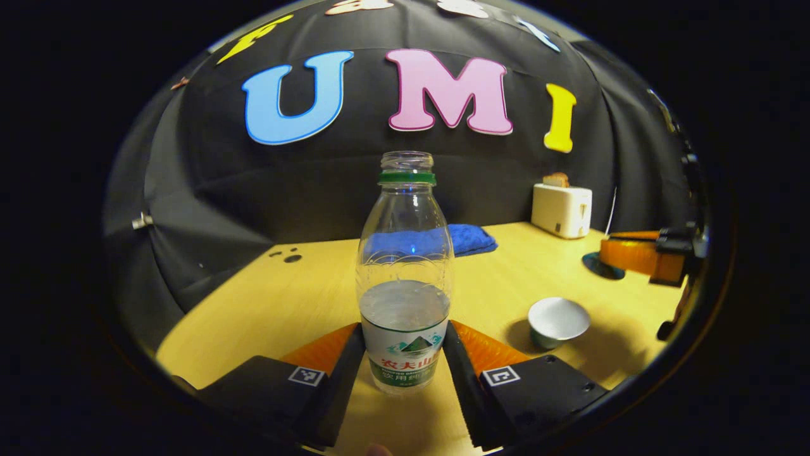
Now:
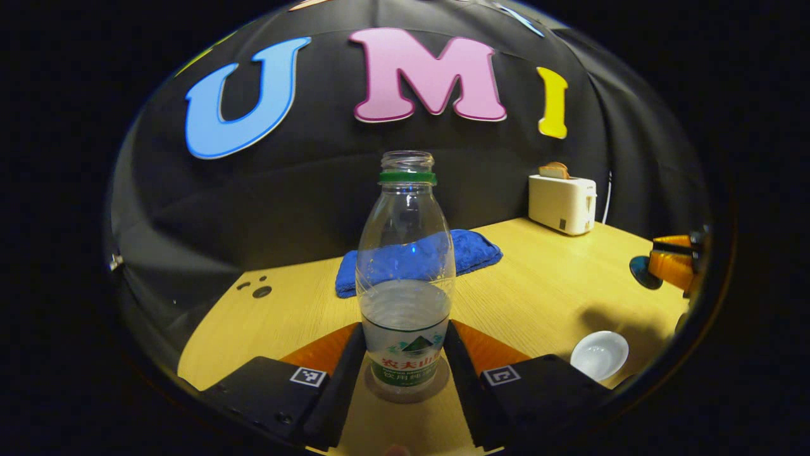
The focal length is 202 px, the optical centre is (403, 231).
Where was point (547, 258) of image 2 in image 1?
[536, 252]
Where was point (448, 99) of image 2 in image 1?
[462, 115]
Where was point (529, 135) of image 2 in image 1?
[535, 147]
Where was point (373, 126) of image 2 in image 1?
[403, 134]
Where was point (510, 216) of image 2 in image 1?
[515, 219]
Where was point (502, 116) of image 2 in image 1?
[509, 130]
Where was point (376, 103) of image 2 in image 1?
[405, 115]
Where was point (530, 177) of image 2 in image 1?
[535, 186]
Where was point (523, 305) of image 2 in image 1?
[506, 282]
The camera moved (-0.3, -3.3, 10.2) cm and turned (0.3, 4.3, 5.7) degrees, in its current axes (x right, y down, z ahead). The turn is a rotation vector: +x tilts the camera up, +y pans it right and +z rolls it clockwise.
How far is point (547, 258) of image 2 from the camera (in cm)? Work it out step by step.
Same point in image 1: (536, 252)
Lens distortion: too large to triangulate
Estimated depth ~ 34.9 cm
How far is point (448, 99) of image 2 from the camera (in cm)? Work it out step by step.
Same point in image 1: (462, 115)
Lens distortion: too large to triangulate
Estimated depth ~ 34.6 cm
